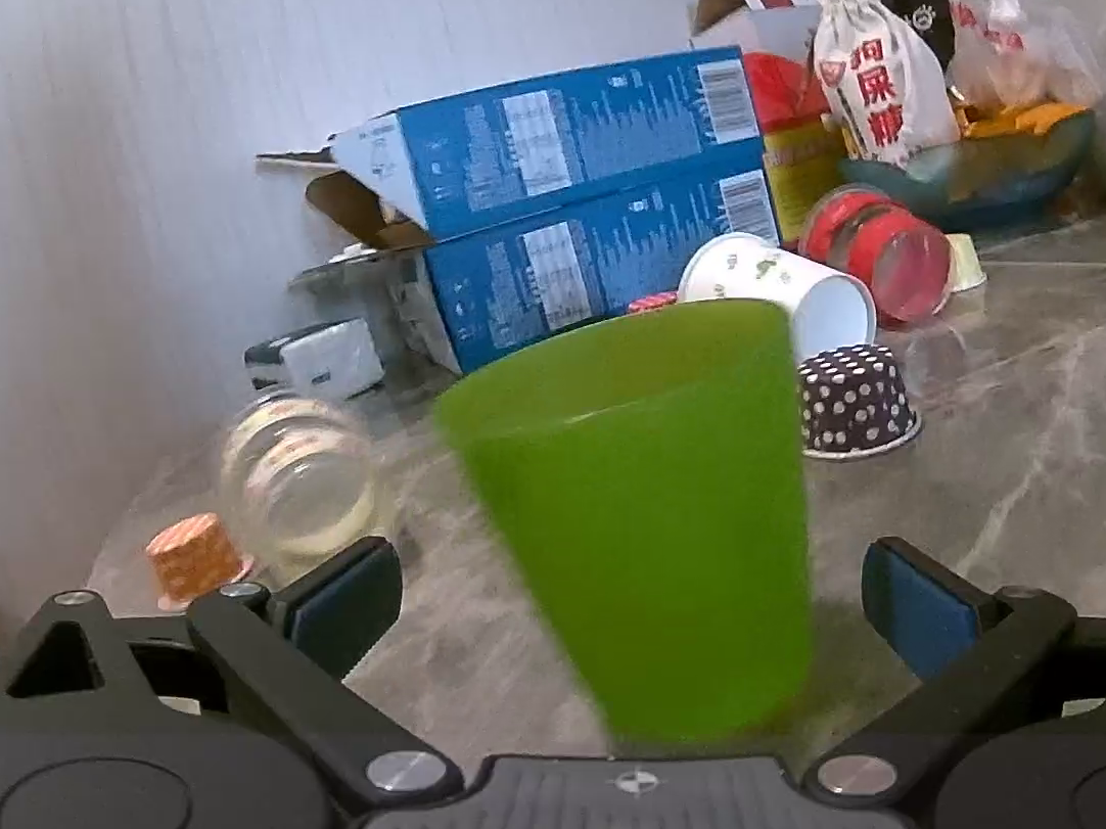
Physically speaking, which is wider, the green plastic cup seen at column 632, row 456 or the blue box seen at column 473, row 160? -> the blue box
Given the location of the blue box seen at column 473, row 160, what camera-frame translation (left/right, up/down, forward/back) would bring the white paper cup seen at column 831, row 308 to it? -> left: 20.1cm, up: 12.4cm, forward: 20.5cm
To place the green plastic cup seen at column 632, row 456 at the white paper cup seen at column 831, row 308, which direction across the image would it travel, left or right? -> right
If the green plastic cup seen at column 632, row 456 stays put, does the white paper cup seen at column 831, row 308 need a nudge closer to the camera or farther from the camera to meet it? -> closer
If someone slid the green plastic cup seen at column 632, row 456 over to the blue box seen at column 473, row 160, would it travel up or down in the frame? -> up
